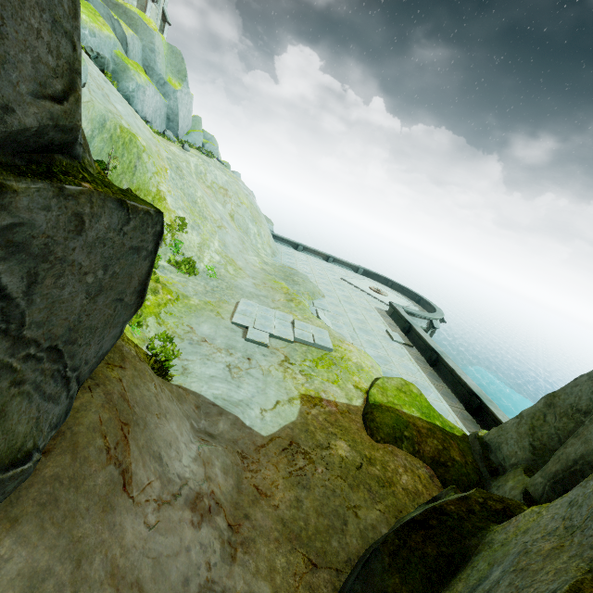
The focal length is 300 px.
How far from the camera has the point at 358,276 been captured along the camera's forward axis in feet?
107

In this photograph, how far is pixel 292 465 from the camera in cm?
612

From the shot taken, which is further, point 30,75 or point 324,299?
point 324,299

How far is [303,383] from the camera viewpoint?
8.98 metres

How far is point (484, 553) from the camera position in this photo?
12.2 feet

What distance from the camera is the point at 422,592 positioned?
360 cm

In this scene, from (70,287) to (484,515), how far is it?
5.89m

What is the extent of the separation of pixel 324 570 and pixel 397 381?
716cm

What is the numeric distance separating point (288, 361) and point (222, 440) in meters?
4.21

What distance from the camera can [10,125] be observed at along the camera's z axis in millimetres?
1269

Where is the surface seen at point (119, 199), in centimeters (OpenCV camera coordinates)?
(-123, -67, 205)

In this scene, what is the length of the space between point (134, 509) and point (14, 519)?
44.8 inches

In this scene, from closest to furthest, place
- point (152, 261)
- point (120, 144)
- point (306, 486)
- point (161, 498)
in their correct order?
1. point (152, 261)
2. point (161, 498)
3. point (306, 486)
4. point (120, 144)

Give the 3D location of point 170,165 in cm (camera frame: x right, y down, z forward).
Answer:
(-679, -709, 1603)

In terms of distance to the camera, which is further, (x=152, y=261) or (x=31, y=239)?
(x=152, y=261)

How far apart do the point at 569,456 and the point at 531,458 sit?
1.73 m

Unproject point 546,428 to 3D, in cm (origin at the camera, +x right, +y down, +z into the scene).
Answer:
(627, 332, 745)

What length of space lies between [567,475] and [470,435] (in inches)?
166

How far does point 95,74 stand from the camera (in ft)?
45.5

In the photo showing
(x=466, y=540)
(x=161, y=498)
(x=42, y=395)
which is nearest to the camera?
(x=42, y=395)

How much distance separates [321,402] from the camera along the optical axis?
27.7ft

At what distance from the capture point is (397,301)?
27.7 meters

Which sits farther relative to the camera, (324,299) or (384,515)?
(324,299)
